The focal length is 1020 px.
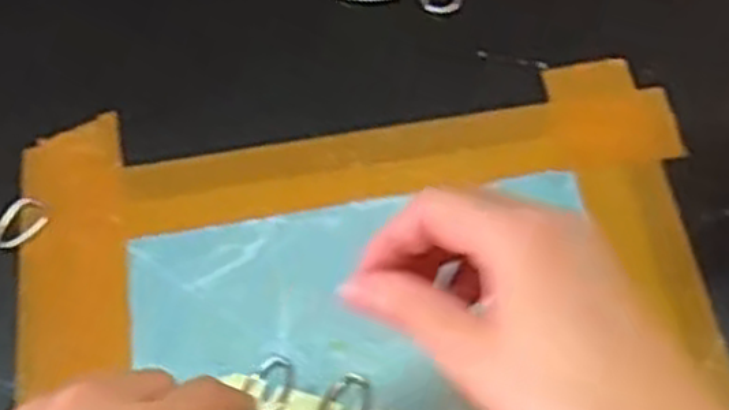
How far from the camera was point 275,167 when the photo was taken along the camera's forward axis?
0.497 m

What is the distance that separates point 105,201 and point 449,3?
20.5 centimetres

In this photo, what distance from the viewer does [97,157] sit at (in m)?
0.500

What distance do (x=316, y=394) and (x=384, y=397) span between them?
2.9 centimetres

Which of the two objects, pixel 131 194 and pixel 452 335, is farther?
pixel 131 194

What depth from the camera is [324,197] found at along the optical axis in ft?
1.577

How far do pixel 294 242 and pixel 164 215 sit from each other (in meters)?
0.066

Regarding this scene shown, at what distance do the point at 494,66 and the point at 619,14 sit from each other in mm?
71

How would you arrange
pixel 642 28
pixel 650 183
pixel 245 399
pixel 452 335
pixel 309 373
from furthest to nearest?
pixel 642 28 > pixel 650 183 > pixel 309 373 > pixel 245 399 > pixel 452 335

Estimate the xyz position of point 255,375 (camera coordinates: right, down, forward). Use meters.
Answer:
(-0.046, 0.072, 0.429)

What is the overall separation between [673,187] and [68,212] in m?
0.284

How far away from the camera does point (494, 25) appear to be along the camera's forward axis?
0.533 meters

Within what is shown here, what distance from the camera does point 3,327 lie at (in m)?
0.454

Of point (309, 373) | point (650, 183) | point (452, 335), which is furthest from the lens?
point (650, 183)

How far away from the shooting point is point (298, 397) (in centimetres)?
42.4

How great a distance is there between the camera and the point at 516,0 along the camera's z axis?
1.774ft

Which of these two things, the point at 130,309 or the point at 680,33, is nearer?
the point at 130,309

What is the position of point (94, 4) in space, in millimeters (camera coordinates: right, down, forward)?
(-152, -113, 576)

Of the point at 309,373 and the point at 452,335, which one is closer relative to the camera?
the point at 452,335

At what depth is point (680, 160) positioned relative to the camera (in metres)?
0.482

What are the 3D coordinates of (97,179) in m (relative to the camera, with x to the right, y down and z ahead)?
(-0.129, -0.012, 0.494)

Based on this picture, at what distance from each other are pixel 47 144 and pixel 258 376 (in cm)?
17.1

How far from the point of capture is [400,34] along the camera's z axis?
0.539 meters
